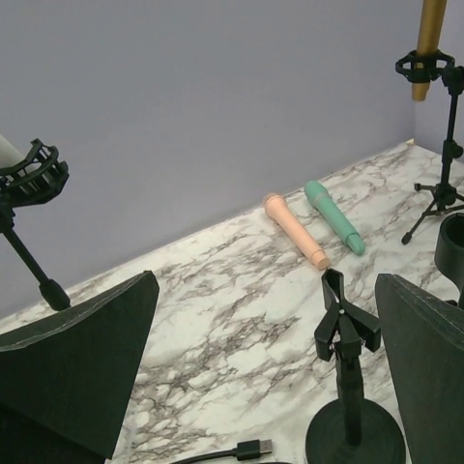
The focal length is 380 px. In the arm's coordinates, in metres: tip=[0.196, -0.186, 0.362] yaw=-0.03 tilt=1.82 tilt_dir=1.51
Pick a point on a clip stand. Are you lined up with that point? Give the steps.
Clip stand: pixel (352, 430)
Going straight down, the gripper lands: below the picture
Offset right in the picture ≈ 0.036 m
Offset up in the picture ≈ 0.089 m
Picture right, in the arm's axes = (cos(yaw), sin(yaw)) = (cos(-0.03), sin(-0.03)) = (1.000, -0.030)
Picture up, in the arm's axes = (-sin(yaw), cos(yaw)) = (0.030, 1.000)
Move = offset right × picture right + offset up × picture up = 0.036 × (1.000, -0.030) + 0.089 × (0.030, 1.000) = (0.039, 0.088) m
Target = tip + move = (0.196, -0.186) + (0.039, 0.088) = (0.235, -0.098) m
Distance to move = √(0.039² + 0.088²) = 0.096 m
Lined up (within 0.02 m)? 0.096 ≥ 0.02, so no
